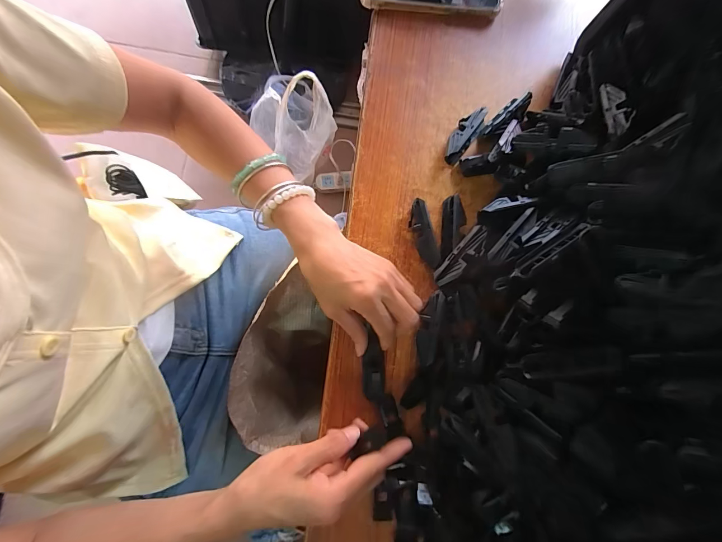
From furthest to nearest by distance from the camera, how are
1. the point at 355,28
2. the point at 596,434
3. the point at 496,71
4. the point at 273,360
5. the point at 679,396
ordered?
1. the point at 355,28
2. the point at 273,360
3. the point at 496,71
4. the point at 596,434
5. the point at 679,396

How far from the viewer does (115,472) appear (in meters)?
0.341

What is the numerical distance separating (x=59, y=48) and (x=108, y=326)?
7.86 inches

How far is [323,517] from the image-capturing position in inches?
8.95

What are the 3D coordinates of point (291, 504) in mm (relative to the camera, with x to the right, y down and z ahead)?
(-48, 162, 227)

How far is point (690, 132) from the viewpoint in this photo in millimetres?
277

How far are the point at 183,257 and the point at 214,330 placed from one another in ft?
0.311

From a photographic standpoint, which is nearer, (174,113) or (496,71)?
(174,113)

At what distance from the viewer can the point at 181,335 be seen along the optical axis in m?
0.350

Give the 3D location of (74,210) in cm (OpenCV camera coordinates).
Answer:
(-20.2, -4.3, 23.1)

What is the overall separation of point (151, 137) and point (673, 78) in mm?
1014

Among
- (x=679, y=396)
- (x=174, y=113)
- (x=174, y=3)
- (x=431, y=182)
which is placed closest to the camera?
(x=679, y=396)

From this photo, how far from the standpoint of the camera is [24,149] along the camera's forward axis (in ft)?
0.646

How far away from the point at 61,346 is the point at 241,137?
0.721ft

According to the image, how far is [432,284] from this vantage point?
34.8 centimetres

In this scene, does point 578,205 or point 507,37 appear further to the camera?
point 507,37

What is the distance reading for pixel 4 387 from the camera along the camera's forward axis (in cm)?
17.9

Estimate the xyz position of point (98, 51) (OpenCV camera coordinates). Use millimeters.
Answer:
(-189, -157, 236)

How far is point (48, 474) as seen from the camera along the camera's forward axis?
294 mm

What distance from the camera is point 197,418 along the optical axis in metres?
0.397

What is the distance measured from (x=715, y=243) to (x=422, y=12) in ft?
1.247

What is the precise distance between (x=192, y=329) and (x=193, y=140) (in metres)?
0.204

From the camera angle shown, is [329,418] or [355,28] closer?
[329,418]
